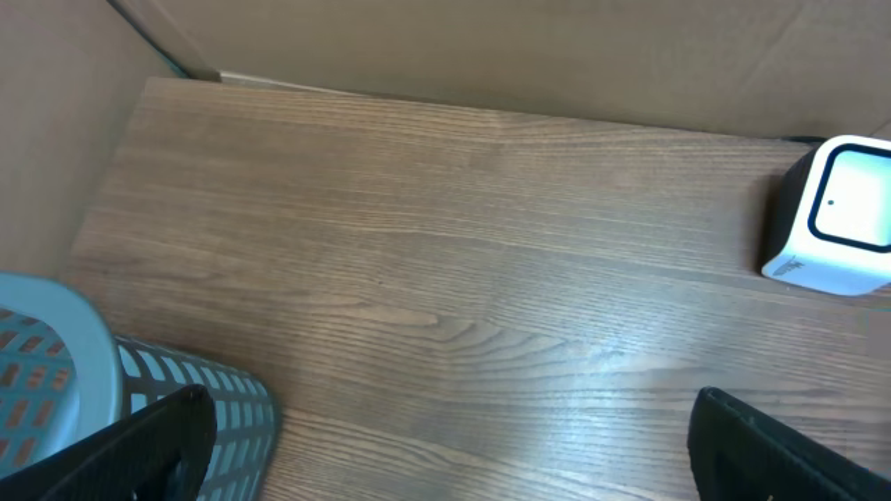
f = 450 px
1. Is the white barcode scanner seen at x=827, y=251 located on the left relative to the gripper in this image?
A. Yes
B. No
B
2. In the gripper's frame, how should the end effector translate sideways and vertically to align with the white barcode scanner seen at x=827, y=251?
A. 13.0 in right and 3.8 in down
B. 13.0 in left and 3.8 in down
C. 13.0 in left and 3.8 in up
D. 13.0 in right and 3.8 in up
A
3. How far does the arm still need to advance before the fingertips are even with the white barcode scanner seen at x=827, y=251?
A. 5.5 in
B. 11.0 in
B
